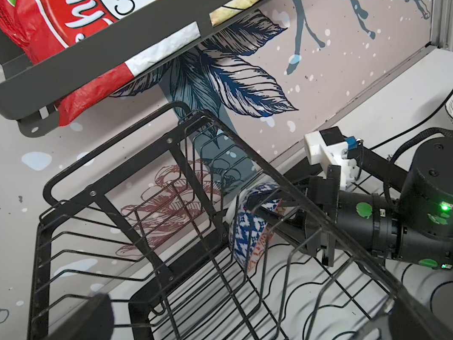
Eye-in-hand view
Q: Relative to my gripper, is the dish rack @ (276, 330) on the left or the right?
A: right
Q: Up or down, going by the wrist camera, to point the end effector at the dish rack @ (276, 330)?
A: down
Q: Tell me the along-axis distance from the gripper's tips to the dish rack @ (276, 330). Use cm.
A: 15.8
